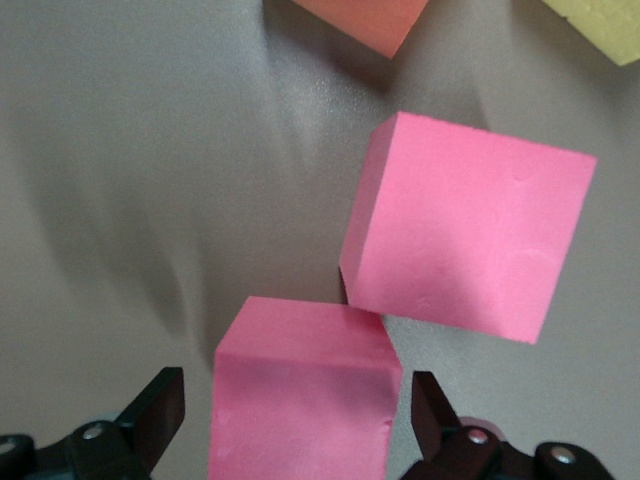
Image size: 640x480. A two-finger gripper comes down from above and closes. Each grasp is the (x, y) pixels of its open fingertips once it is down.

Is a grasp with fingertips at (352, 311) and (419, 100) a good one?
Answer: Yes

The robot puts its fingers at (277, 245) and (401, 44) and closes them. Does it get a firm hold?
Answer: No

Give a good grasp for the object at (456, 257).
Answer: [[432, 336], [497, 107]]

